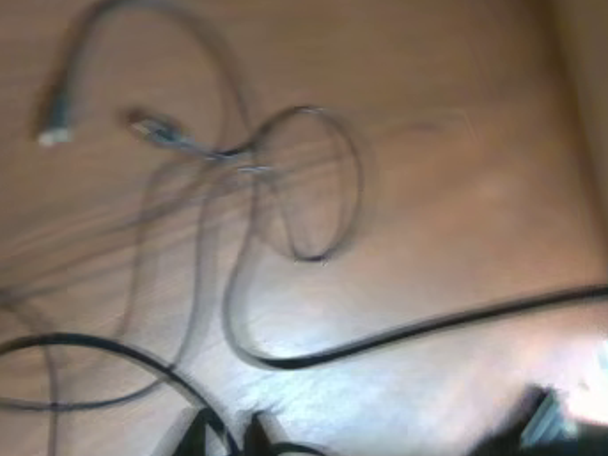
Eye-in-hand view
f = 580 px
| lens-to-point at (472,125) distance | 25 inches |
| camera proximity the point at (7,167) vs the point at (312,430) | The point at (7,167) |
| farther object (the point at (183,281) | the point at (316,419)) | The point at (316,419) |
| the point at (107,87) depth value | 13 inches |
| depth reading for the point at (364,311) | 19 inches |
| line length the point at (7,167) to the point at (312,430) | 11 inches |
